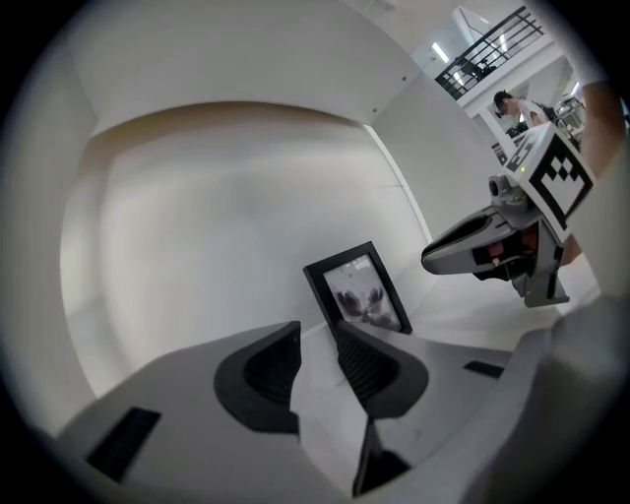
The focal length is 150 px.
Tell me how far into the scene the spot at x=338, y=217 sits, measured from the camera. [mm] No need to be exact.
274 millimeters
Checking: how far is the spot at x=412, y=157 from my camera right now (mm)? No need to be exact.
331 millimeters
What's the camera depth reading for the spot at x=352, y=185 (mm)? No need to be exact.
314 millimeters
Is the spot at x=340, y=274 less than 400 millimeters away from where the picture was taken? Yes or no?
Yes
i need the depth for the spot at x=428, y=267
[mm] No need to be exact.
144 millimeters
What distance is the spot at x=228, y=143 from the camera at (mm)? No need to be exact.
228 millimeters
